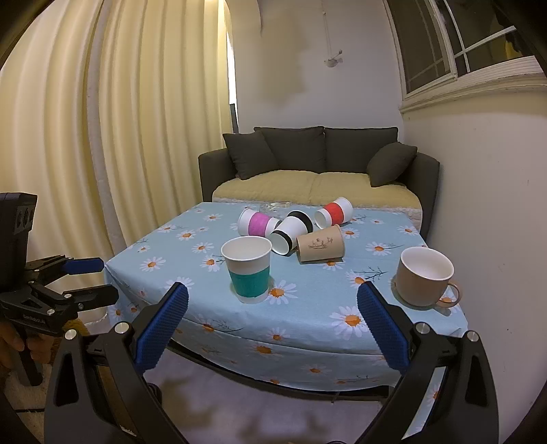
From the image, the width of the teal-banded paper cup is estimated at 0.06 m.
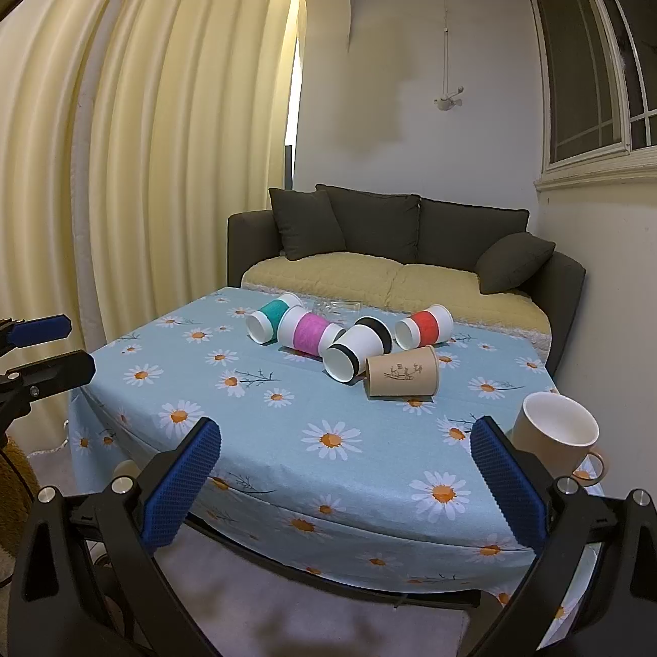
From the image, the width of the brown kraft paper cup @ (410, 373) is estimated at 0.06 m.
